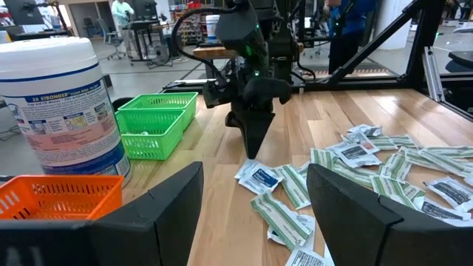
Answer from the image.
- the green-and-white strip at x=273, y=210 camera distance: 30.4 cm
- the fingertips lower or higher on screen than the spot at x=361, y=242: higher
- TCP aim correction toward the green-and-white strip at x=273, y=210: 3.5 cm right, 13.8 cm down
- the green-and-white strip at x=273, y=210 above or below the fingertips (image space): below
